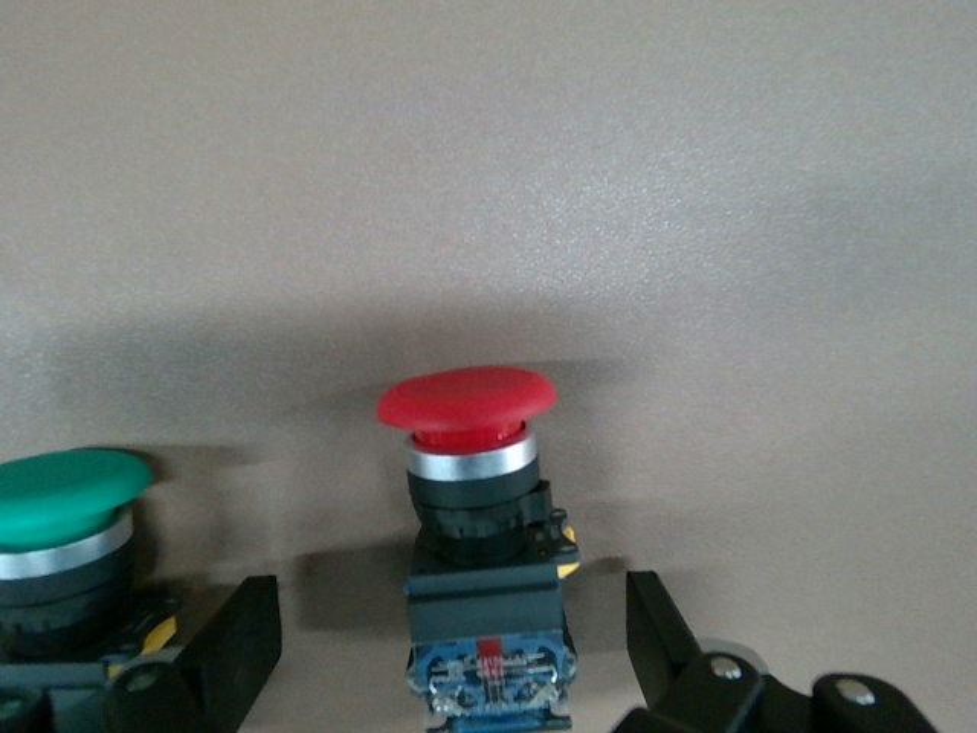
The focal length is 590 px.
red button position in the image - (469, 400)
